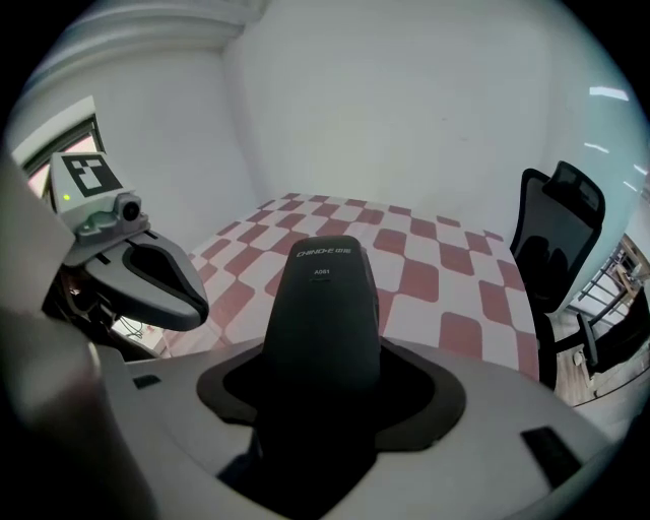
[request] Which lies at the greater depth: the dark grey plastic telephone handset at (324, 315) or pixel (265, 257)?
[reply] pixel (265, 257)
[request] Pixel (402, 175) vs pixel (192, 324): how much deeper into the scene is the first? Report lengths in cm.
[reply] ~69.1 cm
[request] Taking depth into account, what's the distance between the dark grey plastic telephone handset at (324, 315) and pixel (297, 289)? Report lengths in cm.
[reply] ~2.6 cm
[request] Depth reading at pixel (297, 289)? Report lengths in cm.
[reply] ~10.3 cm
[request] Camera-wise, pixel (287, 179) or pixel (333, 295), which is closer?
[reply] pixel (333, 295)
